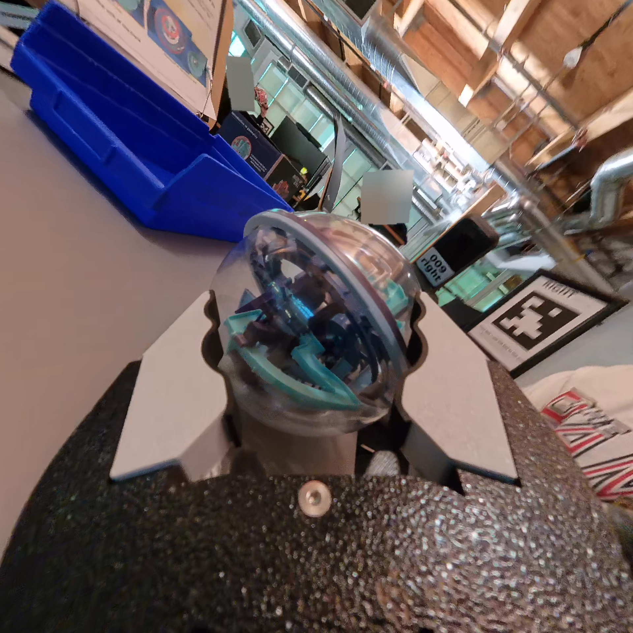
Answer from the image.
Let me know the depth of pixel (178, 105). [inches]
16.2 inches.
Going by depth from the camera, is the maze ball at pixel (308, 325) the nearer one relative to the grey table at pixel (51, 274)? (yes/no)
Yes
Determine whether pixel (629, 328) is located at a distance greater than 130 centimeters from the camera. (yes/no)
Yes
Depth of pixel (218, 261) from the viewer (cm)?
35.8 centimeters, roughly.
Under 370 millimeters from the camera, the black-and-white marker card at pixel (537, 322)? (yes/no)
No
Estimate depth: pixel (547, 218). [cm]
306.0 centimeters from the camera.
